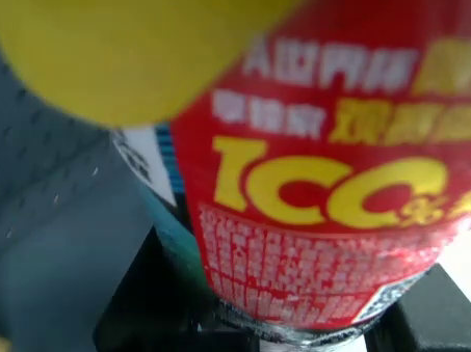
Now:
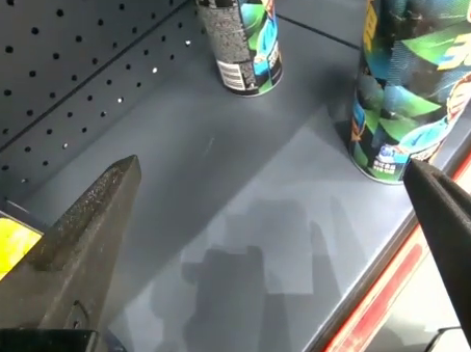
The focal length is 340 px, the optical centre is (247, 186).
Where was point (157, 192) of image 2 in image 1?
[109, 286]
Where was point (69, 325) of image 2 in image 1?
on the gripper
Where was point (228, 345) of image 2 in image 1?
out of view
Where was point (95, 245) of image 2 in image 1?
on the gripper
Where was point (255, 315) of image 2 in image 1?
out of view
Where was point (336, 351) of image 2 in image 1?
out of view
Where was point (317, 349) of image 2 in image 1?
out of view
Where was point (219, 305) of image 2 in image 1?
out of view
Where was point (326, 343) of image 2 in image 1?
out of view
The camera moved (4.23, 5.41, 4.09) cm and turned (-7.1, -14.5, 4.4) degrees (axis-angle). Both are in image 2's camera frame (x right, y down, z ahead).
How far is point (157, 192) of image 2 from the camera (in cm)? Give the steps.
In image 1: (109, 286)
Lens distortion: small
Without the rotation = (109, 286) rotated by (7.1, 14.5, -4.4) degrees = (210, 243)
Disparity in x = 210 - 157 = 53 px
Pixels from centre = 210 - 247 = -37 px
Depth = (focal length * move right - pixels from centre * move ahead) / disparity = (340 * 4.23 - (-37) * 4.09) / 53 = (1438.2 - (-151.33)) / 53 = 1589.53 / 53 = 30.0 cm
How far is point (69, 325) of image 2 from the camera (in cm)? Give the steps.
In image 1: it moves with the camera, so can't triangulate
Estimated depth ≈ 7.6 cm
